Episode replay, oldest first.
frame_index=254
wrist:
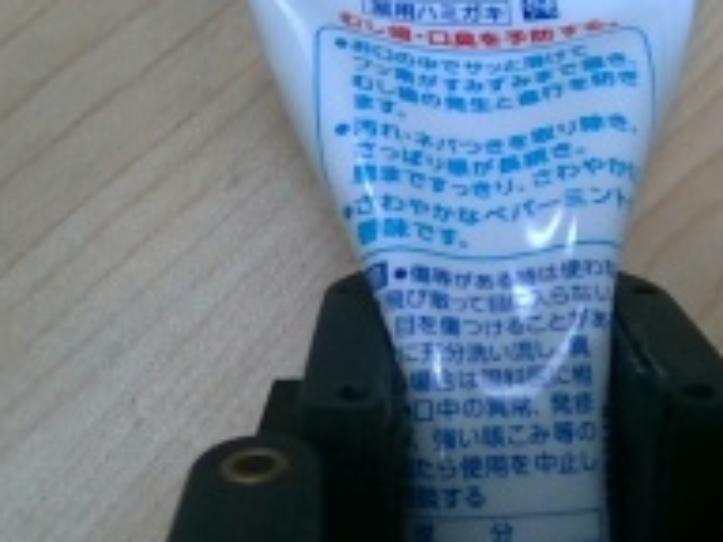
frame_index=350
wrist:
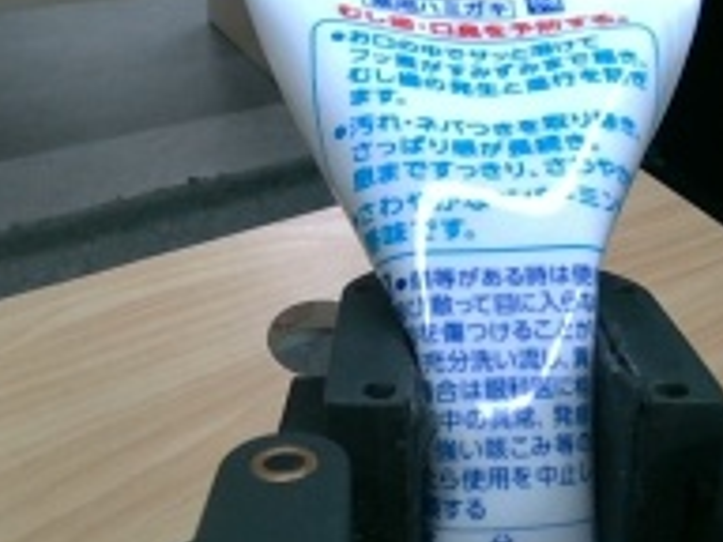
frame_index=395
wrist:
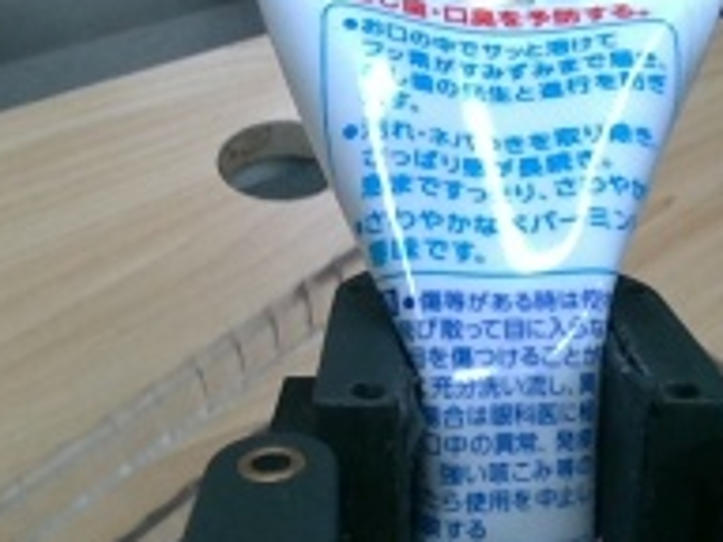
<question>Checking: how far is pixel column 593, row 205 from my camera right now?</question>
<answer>Close to 3.5 in.</answer>
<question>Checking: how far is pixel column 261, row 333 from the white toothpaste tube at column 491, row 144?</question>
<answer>Estimated: 6.8 in.</answer>
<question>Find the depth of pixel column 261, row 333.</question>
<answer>It's roughly 10.1 in from the lens.</answer>
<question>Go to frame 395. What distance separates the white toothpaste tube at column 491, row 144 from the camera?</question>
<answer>Approximately 3.6 in.</answer>
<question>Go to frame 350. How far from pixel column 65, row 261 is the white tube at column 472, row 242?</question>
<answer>roughly 47.6 in</answer>
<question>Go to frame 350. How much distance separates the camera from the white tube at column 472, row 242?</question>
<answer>Roughly 3.5 in from the viewpoint.</answer>
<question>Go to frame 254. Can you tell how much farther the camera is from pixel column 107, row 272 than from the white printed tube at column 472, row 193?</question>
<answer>Depth difference is 1.4 in.</answer>
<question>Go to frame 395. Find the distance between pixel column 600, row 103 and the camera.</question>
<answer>It's 3.6 in away.</answer>
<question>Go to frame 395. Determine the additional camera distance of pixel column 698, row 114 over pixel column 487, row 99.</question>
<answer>Pixel column 698, row 114 is 10.0 in farther back.</answer>
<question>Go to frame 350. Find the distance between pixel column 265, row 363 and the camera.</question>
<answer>It's 13.6 in away.</answer>
